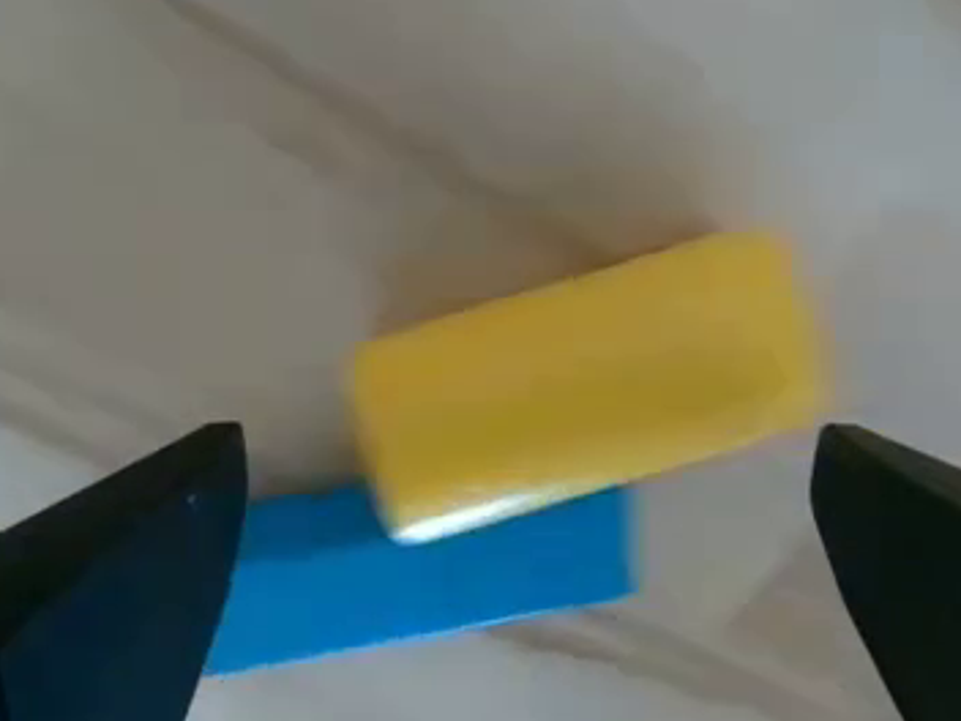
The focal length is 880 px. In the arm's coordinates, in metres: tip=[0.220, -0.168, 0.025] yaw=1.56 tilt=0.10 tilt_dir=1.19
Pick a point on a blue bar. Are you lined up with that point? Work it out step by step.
Blue bar: pixel (421, 572)
Spot straight below the gripper: (525, 429)
Gap right in the image ~ -0.014 m
Gap up in the image ~ -0.031 m
Image right, in the arm's axes = (cos(yaw), sin(yaw)) = (cos(1.56), sin(1.56)) = (0.011, 1.000)
Image up, in the arm's axes = (-sin(yaw), cos(yaw)) = (-1.000, 0.011)
Move = gap right * image right + gap up * image up = -0.014 * (0.011, 1.000) + (-0.031) * (-1.000, 0.011) = (0.031, -0.014) m
New position = tip + move = (0.220, -0.168) + (0.031, -0.014) = (0.251, -0.182) m
Distance to move = sqrt(0.031**2 + (-0.014)**2) = 0.034 m
Lined up (within 0.02 m)? 0.034 >= 0.02, so no
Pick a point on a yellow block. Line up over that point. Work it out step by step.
Yellow block: pixel (588, 386)
Spot straight below the gripper: (525, 429)
Gap right in the image ~ 0.008 m
Gap up in the image ~ 0.006 m
Image right, in the arm's axes = (cos(yaw), sin(yaw)) = (cos(1.56), sin(1.56)) = (0.011, 1.000)
Image up, in the arm's axes = (-sin(yaw), cos(yaw)) = (-1.000, 0.011)
Move = gap right * image right + gap up * image up = 0.008 * (0.011, 1.000) + 0.006 * (-1.000, 0.011) = (-0.006, 0.008) m
New position = tip + move = (0.220, -0.168) + (-0.006, 0.008) = (0.214, -0.160) m
Distance to move = sqrt((-0.006)**2 + 0.008**2) = 0.010 m
Lined up before the move (within 0.02 m)? 0.010 < 0.02, so yes
